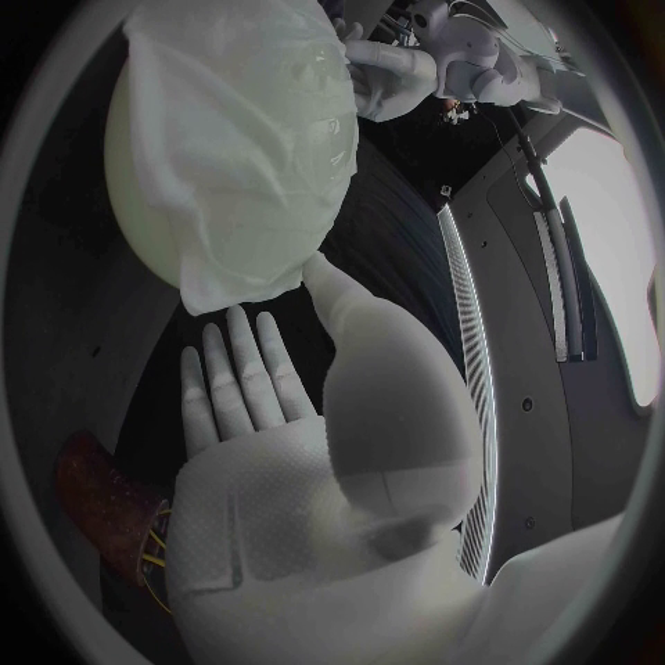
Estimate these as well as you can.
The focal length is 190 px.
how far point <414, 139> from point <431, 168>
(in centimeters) It comes to 40.4 cm.
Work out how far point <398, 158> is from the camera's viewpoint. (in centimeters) Point <398, 158> sits about 207.1 cm away.
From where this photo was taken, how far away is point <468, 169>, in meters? Looks like 1.738 m.
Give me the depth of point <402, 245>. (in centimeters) It's about 136.1 cm away.
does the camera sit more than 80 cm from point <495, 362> Yep
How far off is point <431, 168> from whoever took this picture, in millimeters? It's 1984 mm away.
